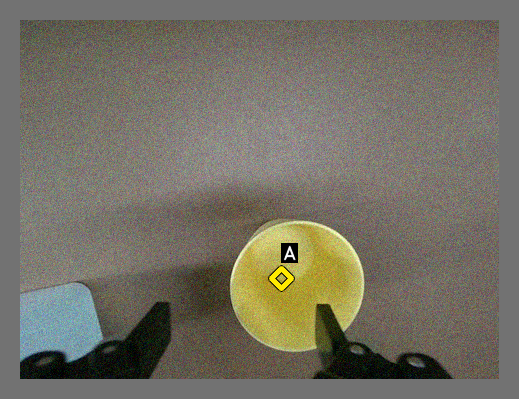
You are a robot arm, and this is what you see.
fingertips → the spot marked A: 92 mm
